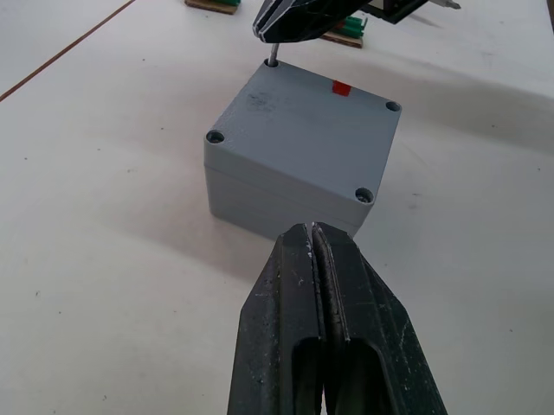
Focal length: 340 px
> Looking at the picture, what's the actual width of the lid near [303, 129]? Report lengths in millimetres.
It's about 74 millimetres across.
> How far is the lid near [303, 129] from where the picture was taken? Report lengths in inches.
I'd say 5.9 inches.
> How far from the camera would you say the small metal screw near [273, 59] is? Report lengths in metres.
It's 0.174 metres away.
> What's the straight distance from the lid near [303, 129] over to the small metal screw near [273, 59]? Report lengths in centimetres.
I'd say 4.9 centimetres.
